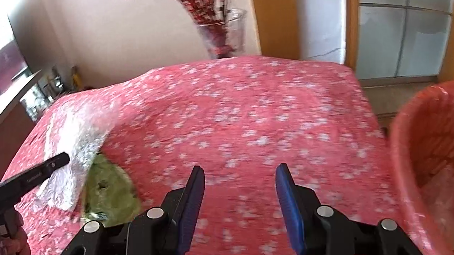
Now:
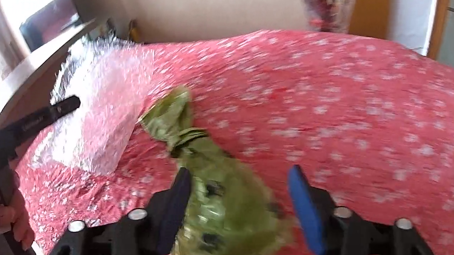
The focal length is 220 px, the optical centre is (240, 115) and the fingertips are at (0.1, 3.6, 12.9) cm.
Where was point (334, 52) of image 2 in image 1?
[201, 77]
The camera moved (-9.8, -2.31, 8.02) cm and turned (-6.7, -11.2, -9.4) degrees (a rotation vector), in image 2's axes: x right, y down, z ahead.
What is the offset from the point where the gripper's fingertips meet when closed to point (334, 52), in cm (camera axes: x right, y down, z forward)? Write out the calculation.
Match in image 1: (201, 77)
Lens distortion: too large to triangulate
Depth by eye ≈ 24.4 cm
Right of the camera ≈ 11.5 cm
Down from the camera ≈ -7.8 cm
From the fingertips = (right, down, depth) − fingertips = (11.5, -7.8, 24.4) − (0.1, 3.6, 12.9) = (11.4, -11.4, 11.5) cm
Between the fingers? no
